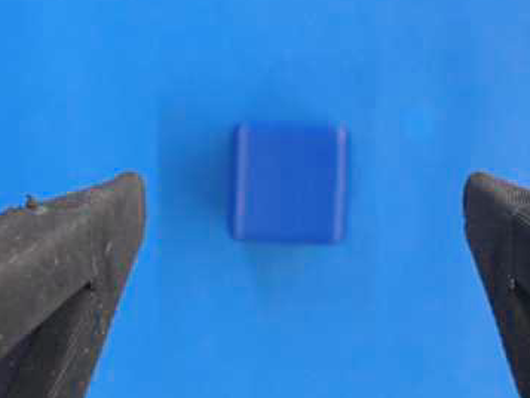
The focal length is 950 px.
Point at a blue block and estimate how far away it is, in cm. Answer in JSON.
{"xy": [290, 183], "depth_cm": 31.6}
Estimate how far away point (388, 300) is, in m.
0.35
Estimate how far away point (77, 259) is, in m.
0.13
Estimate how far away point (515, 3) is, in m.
0.36
